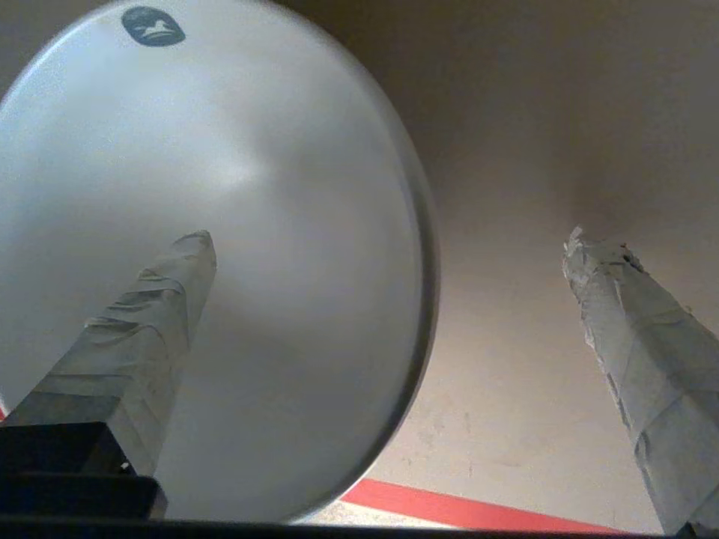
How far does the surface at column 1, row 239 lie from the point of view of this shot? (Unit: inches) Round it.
5 inches.
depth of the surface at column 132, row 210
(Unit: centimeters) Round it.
14 centimeters.
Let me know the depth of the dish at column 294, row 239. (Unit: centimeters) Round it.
15 centimeters.
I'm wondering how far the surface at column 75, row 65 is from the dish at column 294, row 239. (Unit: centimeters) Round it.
7 centimeters.
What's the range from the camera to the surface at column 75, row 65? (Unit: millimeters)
112 millimeters.
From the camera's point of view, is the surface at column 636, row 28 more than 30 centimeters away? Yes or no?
No.
